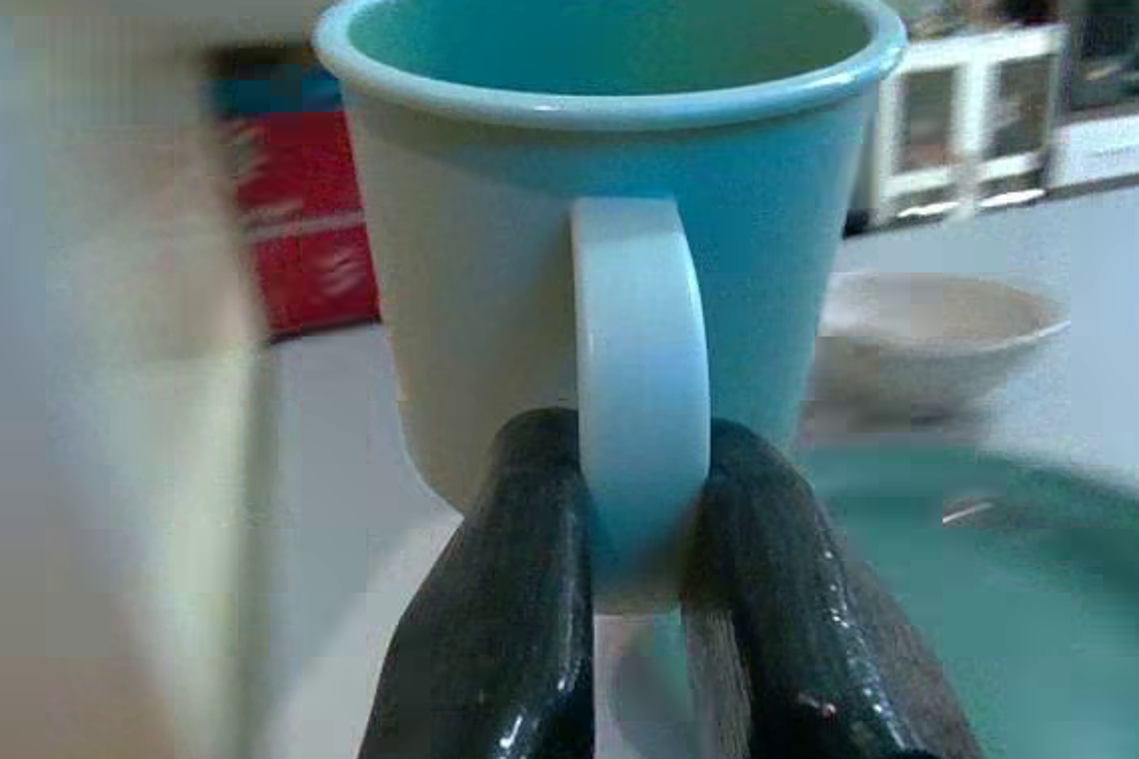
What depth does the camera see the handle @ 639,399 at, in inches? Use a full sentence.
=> The handle @ 639,399 is at a depth of 3.1in.
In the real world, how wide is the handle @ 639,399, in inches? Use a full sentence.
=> Edge to edge, the handle @ 639,399 spans 0.5in.
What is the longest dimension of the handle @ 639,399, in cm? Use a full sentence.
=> Based on the photo, the length of the handle @ 639,399 is estimated at 4.4cm.
